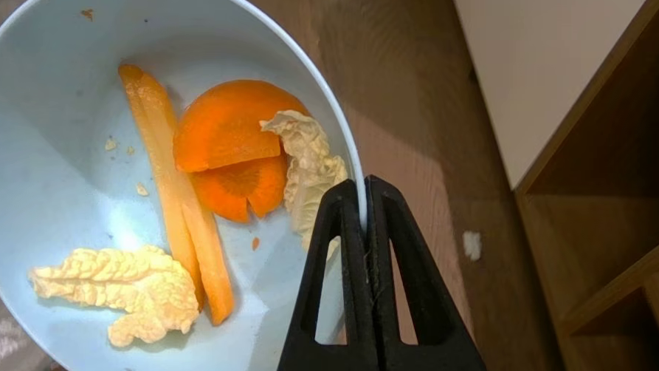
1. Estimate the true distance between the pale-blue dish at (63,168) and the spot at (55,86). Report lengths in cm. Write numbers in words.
four centimetres
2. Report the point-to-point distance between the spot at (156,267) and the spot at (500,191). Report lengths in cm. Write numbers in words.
sixty-nine centimetres
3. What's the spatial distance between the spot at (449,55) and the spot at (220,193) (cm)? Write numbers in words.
ninety-one centimetres
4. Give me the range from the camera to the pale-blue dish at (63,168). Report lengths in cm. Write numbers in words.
twenty-one centimetres
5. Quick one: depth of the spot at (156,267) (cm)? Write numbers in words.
twenty-one centimetres
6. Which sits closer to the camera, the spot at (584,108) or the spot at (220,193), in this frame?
the spot at (220,193)
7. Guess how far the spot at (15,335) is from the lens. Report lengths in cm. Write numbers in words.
twenty-six centimetres
